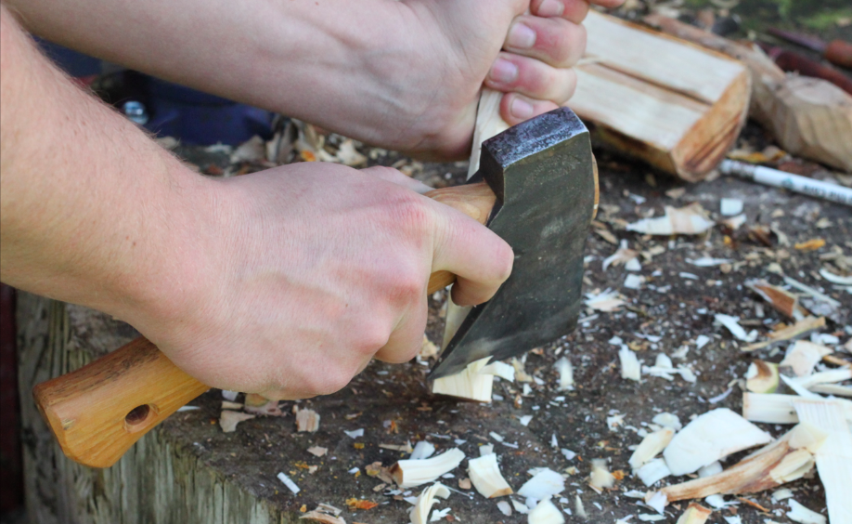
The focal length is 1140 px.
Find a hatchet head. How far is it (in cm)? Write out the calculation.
Position in the image: (535, 236)
Edges: (501, 359), (564, 108)
Size in the image = √((564 - 501)² + (359 - 108)²) = 259 px
Physical size ≈ 13.8 cm
Depth = focal length · physical size / size in the image = 1140 · 13.8 / 259 = 60.7 cm
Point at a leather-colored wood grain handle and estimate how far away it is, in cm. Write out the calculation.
Position in the image: (155, 380)
Edges: (55, 436), (493, 198)
Size in the image = √((493 - 55)² + (436 - 198)²) = 498 px
Physical size ≈ 23.5 cm
Depth = focal length · physical size / size in the image = 1140 · 23.5 / 498 = 53.8 cm
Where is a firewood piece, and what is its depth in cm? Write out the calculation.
Position in the image: (660, 98)
Edges: (586, 55), (734, 138)
Size in the image = √((734 - 586)² + (138 - 55)²) = 170 px
Physical size ≈ 13.5 cm
Depth = focal length · physical size / size in the image = 1140 · 13.5 / 170 = 90.5 cm
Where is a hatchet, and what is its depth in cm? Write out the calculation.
Position in the image: (507, 325)
Edges: (57, 437), (595, 195)
Size in the image = √((595 - 57)² + (437 - 195)²) = 590 px
Physical size ≈ 30.4 cm
Depth = focal length · physical size / size in the image = 1140 · 30.4 / 590 = 58.7 cm
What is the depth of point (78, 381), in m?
0.526
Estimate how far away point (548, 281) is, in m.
0.627
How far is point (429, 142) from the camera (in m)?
0.733
